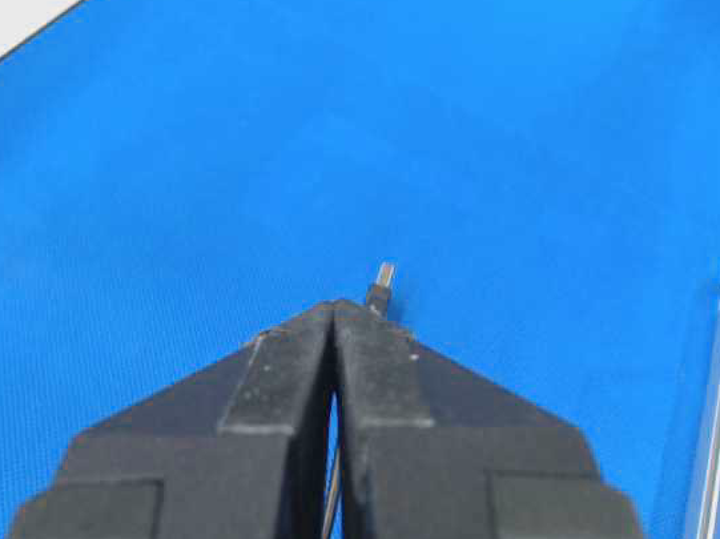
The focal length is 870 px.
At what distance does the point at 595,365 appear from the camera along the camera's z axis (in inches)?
11.28

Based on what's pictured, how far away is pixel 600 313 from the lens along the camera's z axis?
0.989 ft

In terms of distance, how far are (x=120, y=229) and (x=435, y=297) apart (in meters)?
0.106

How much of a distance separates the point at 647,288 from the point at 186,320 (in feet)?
0.540

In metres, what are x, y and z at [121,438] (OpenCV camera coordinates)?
(-0.025, 0.018, 0.091)

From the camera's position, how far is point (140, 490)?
0.264ft

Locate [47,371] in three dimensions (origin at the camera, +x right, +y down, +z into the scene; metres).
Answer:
(-0.088, 0.029, 0.242)

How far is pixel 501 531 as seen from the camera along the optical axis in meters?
0.078

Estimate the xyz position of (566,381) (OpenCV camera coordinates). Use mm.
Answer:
(66, 36, 280)

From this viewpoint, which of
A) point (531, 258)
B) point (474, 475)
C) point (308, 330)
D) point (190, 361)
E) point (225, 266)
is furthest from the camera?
point (531, 258)

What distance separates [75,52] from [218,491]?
0.288 m

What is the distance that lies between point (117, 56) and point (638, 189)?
21.2cm

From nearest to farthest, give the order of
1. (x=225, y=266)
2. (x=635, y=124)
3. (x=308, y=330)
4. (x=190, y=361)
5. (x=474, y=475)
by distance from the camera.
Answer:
(x=474, y=475)
(x=308, y=330)
(x=190, y=361)
(x=225, y=266)
(x=635, y=124)

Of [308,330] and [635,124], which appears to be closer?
[308,330]

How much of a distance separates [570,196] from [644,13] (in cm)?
16.0

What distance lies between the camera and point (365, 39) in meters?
0.378

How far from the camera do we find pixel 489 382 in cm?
10.7

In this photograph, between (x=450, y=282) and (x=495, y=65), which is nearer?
(x=450, y=282)

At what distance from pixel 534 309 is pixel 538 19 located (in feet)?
0.602

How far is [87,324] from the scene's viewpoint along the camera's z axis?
25.5cm

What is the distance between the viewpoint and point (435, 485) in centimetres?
8.2

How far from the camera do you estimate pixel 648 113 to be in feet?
1.266
